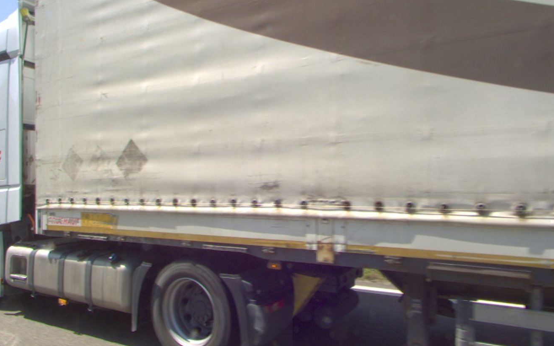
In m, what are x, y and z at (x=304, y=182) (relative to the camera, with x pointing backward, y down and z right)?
(-3.02, 0.07, 0.20)

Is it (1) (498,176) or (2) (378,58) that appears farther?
(2) (378,58)

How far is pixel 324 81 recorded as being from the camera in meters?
2.94

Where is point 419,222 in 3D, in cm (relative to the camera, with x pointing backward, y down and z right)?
(-262, 30, 88)

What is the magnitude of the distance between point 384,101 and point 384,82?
0.12 m

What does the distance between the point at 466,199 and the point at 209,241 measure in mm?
1895

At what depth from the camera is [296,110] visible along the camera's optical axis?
9.97 feet

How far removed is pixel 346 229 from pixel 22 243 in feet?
13.2

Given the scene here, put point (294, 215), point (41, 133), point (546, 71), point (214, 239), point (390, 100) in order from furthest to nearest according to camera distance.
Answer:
1. point (41, 133)
2. point (214, 239)
3. point (294, 215)
4. point (390, 100)
5. point (546, 71)

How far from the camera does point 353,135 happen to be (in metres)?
2.85

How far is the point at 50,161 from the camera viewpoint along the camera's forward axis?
15.5 ft

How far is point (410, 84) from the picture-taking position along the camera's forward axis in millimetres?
2719

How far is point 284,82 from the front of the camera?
121 inches

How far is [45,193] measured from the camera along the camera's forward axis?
192 inches

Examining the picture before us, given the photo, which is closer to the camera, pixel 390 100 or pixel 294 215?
pixel 390 100

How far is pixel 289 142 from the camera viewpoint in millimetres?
3066

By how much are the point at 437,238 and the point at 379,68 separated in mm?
1111

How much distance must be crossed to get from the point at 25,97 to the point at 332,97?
383 centimetres

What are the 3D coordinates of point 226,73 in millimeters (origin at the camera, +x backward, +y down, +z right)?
(-3291, -759, -400)

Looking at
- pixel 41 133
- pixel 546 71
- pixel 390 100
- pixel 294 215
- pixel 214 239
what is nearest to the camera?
pixel 546 71

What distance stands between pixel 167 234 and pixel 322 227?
1424mm

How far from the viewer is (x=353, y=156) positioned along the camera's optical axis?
2.85 meters

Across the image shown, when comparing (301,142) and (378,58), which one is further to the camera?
(301,142)
